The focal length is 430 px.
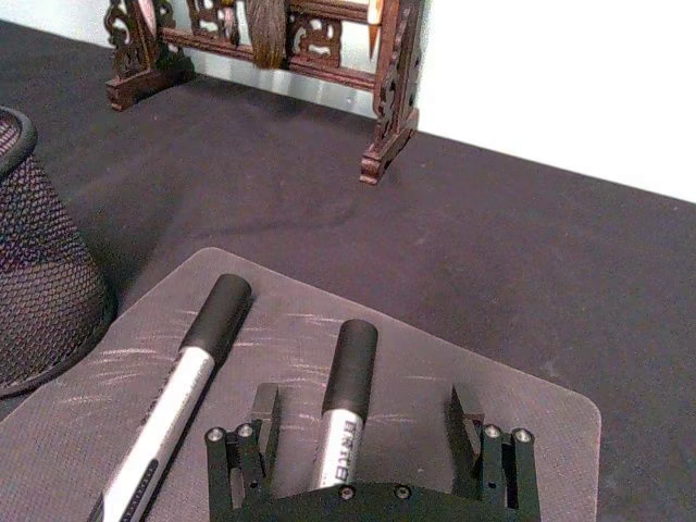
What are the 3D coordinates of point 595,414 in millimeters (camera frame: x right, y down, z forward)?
(113, 69, 191)

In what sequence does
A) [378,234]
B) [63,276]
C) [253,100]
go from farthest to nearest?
[253,100]
[378,234]
[63,276]

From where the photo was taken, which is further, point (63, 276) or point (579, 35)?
point (579, 35)

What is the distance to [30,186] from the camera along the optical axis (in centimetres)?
16.1

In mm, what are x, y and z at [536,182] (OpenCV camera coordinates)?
(148, -61, 331)

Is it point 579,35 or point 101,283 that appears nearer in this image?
point 101,283

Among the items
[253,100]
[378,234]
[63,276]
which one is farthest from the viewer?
[253,100]

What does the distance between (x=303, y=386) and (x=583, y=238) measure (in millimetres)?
209

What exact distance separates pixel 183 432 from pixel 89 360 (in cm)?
6.2

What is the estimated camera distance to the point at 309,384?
0.648 ft

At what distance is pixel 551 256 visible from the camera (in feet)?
0.880

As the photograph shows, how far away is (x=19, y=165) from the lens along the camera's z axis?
0.150 meters

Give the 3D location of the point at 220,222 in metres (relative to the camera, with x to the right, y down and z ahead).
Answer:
(-0.082, -0.025, 0.279)

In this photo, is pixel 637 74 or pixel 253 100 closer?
pixel 637 74

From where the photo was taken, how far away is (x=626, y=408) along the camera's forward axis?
0.639ft

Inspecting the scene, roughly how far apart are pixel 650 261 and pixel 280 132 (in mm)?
293

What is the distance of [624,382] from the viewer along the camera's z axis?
20.4 centimetres

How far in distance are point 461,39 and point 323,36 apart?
10.5 centimetres

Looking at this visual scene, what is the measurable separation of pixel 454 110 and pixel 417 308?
0.206 m

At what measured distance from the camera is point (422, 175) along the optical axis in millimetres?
330

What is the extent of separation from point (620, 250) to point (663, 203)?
7.9cm

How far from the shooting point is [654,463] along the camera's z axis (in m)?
0.177

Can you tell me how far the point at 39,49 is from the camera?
0.493 metres
